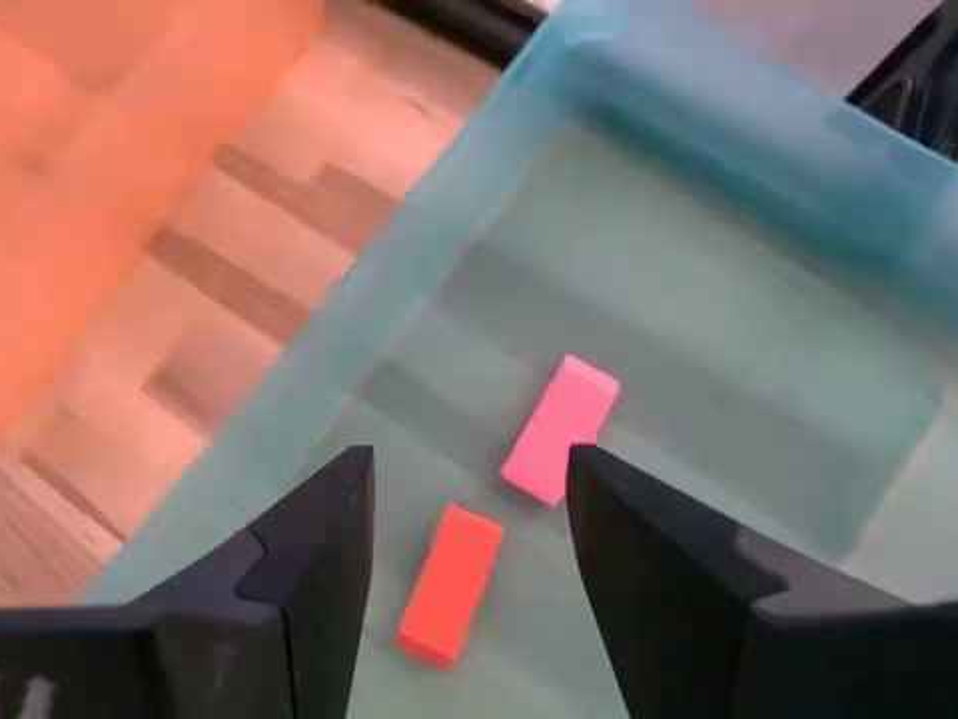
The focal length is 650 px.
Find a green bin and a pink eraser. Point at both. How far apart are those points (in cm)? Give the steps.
Green bin: pixel (765, 148), depth ≈ 21.1 cm
Pink eraser: pixel (559, 428), depth ≈ 22.3 cm
Difference across the image ≈ 11.3 cm
Depth difference = 22.3 − 21.1 = 1.2 cm
Straight-line distance = √(difference across the image² + depth difference²) = √(11.3² + 1.2²) = 11.4 cm
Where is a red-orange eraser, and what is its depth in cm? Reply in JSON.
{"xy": [448, 582], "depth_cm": 21.3}
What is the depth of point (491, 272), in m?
0.244
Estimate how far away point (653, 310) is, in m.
0.238
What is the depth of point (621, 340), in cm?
23.6
